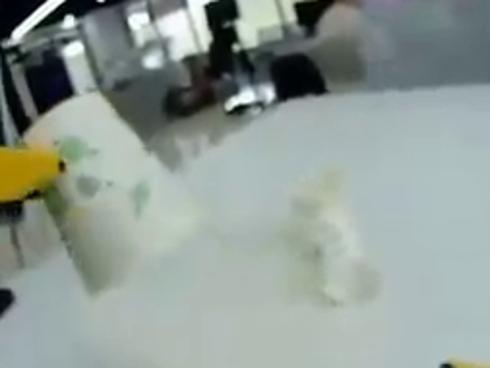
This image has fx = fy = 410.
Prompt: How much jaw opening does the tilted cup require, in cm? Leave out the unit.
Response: 6

